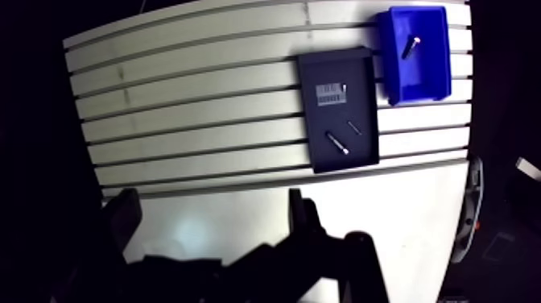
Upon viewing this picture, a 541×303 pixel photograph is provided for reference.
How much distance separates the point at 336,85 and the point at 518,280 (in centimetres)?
286.4

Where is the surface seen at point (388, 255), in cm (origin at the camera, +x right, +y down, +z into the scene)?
(27.6, 21.7, 64.2)

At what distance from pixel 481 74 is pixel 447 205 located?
1.198m

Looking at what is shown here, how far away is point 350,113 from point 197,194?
1.066 ft

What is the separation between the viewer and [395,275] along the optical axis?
0.666 m

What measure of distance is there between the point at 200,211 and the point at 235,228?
7.8 centimetres

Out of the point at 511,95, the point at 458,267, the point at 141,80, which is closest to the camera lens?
the point at 141,80

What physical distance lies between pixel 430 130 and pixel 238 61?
387mm

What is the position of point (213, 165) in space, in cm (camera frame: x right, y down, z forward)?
(-10.1, 1.1, 57.5)

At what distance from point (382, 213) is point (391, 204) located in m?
0.028

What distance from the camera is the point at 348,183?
573mm

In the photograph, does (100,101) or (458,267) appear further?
(458,267)

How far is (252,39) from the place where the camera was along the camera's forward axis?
49.0 centimetres

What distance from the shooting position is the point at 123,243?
143 millimetres

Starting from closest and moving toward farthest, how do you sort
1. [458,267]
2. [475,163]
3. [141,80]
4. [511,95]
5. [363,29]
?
[363,29] → [141,80] → [475,163] → [511,95] → [458,267]

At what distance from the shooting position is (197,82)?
51.8cm

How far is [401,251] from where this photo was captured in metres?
0.637

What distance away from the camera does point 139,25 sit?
48.4 cm

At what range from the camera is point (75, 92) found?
521 mm

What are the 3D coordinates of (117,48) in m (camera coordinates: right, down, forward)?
(-0.274, -0.204, 0.493)

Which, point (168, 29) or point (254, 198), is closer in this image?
point (168, 29)

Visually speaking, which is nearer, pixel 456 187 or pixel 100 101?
pixel 100 101

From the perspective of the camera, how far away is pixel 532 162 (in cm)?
151.6
